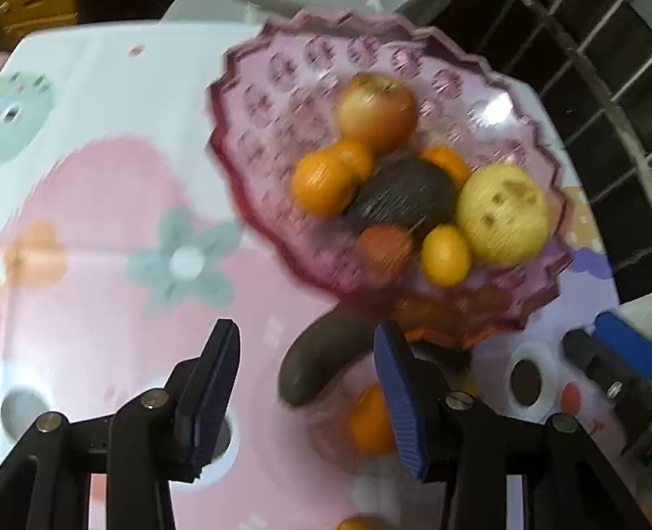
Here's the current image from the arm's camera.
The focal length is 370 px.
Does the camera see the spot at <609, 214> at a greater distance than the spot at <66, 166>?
yep

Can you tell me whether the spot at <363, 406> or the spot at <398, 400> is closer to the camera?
the spot at <398, 400>

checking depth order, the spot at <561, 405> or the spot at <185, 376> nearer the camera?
the spot at <185, 376>

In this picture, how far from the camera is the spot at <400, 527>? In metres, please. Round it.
0.19m

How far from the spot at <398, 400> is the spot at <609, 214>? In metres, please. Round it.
0.57m

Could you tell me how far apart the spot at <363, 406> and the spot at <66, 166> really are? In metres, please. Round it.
0.26m

